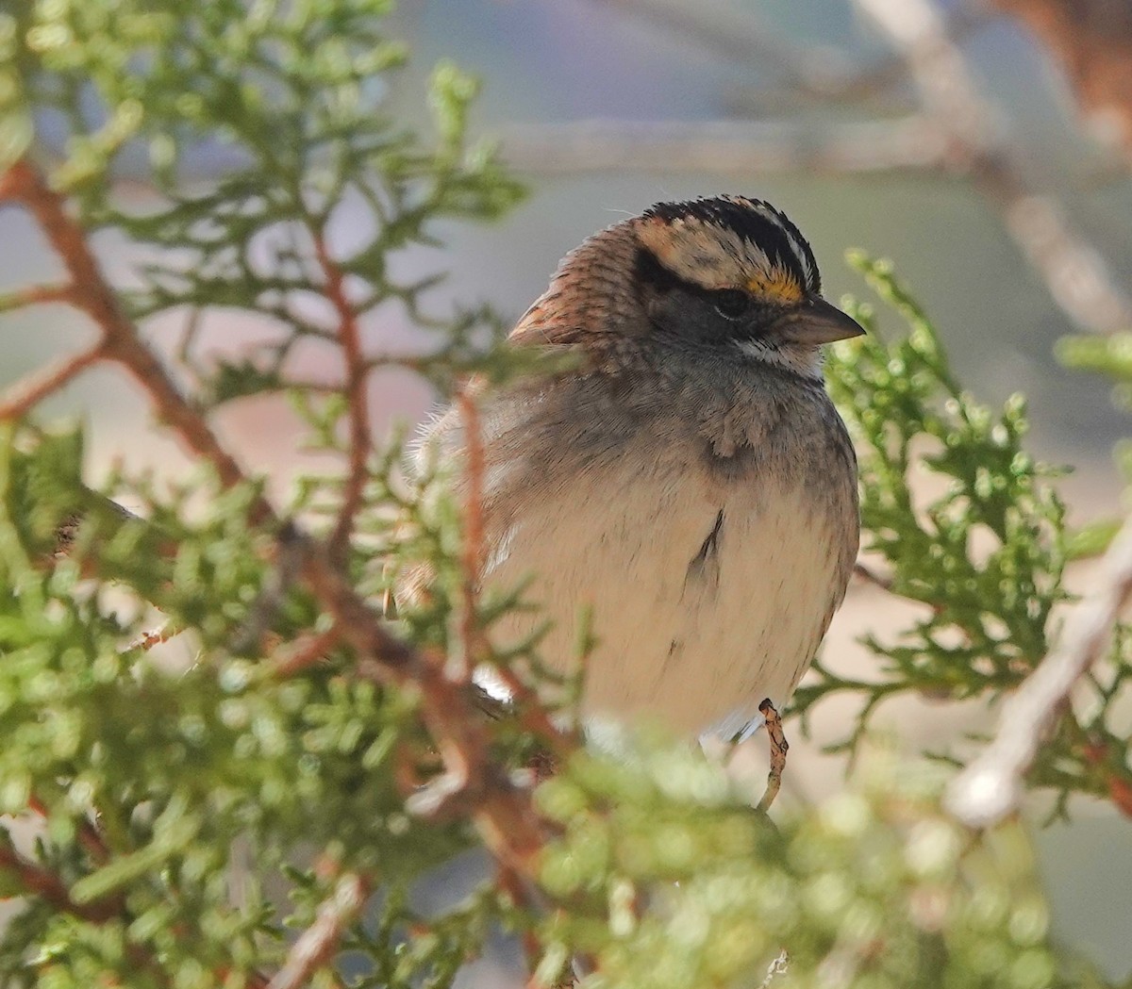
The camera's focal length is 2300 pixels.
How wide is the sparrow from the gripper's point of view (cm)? 8.4 cm
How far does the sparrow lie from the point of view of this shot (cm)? 42.7 cm
